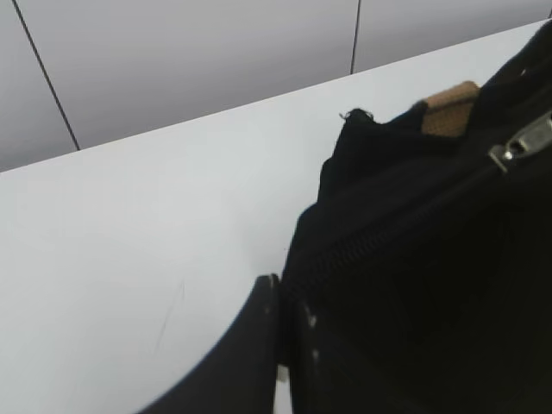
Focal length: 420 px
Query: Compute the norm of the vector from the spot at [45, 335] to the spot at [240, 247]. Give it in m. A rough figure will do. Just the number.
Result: 0.15
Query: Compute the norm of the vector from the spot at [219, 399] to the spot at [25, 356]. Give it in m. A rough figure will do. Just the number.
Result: 0.29
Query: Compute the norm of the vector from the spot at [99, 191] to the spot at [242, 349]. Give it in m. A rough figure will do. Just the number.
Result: 0.37
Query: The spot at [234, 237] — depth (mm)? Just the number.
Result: 362
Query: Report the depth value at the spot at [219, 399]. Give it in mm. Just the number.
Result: 64
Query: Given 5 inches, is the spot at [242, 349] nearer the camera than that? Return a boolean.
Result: True
